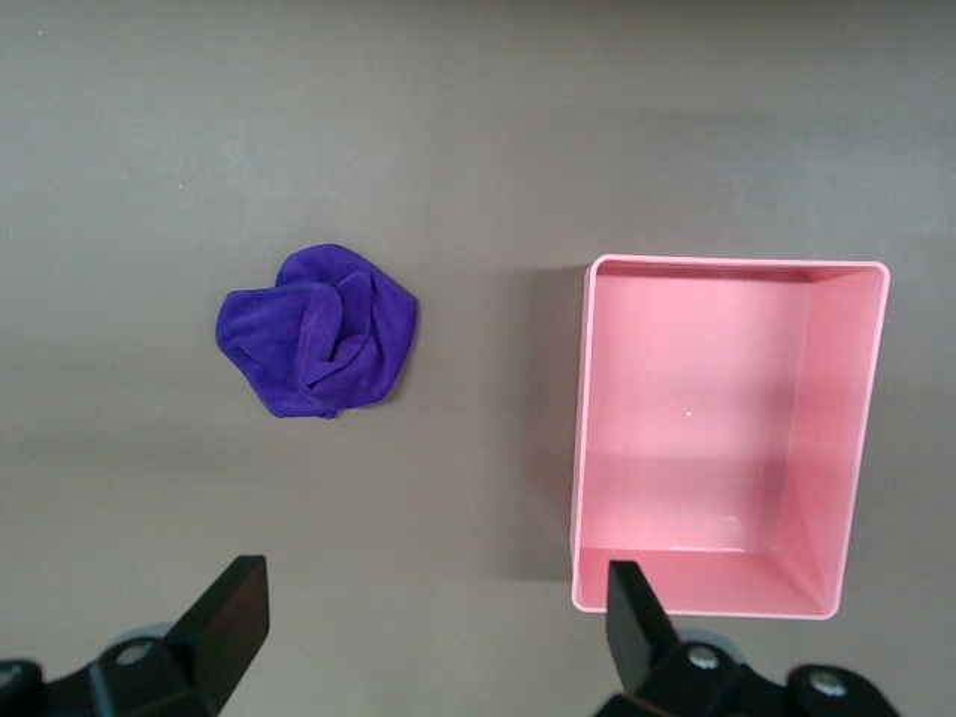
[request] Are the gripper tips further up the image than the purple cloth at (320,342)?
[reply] No.
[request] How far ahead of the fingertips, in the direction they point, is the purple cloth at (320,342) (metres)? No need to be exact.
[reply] Looking down the gripper's axis, the fingertips are behind the purple cloth at (320,342) by 0.39 metres.
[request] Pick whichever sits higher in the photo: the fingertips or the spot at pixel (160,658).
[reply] The fingertips are higher in the photo.
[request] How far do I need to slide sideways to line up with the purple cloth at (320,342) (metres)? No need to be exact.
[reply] The left-right offset of the purple cloth at (320,342) with respect to the end effector is 0.14 metres left.
